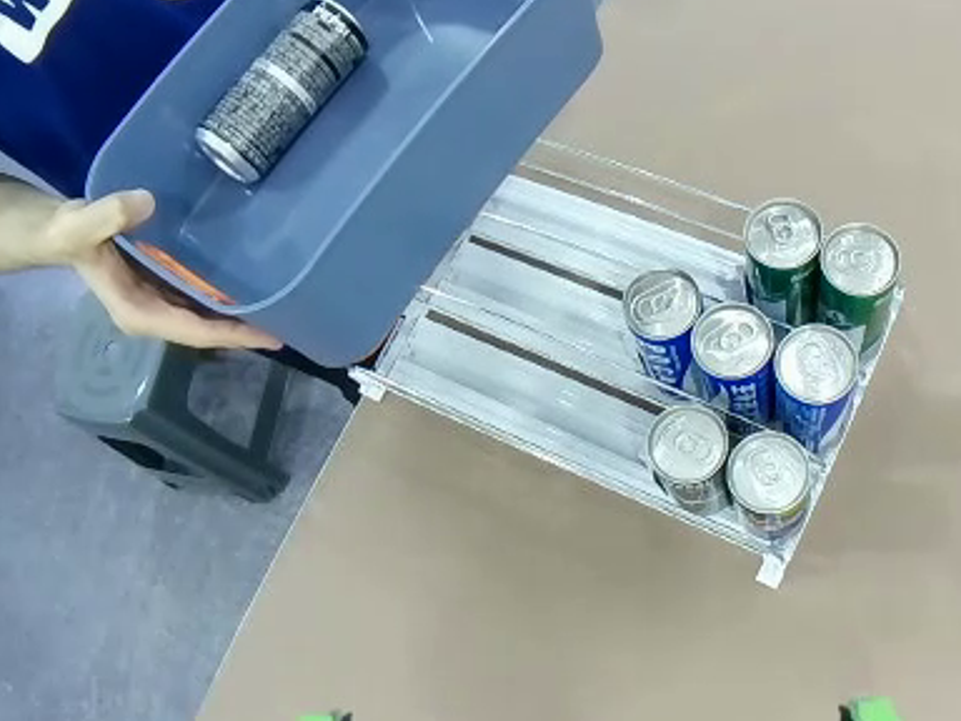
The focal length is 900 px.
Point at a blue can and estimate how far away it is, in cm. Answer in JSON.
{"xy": [732, 346], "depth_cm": 55.1}
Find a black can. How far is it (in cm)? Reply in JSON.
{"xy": [254, 123], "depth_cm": 48.9}
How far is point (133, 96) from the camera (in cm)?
57.7
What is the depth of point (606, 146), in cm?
76.7
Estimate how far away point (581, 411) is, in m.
0.704
